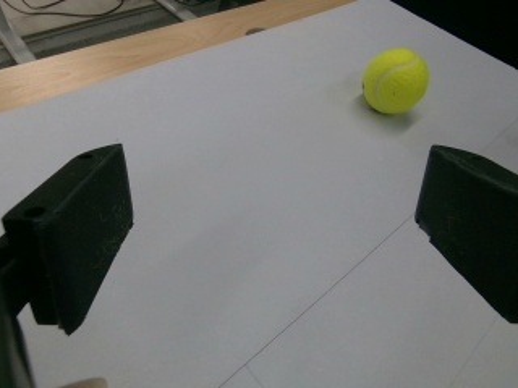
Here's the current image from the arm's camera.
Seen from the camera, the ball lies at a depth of 13.6 in.
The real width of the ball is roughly 2.5 in.
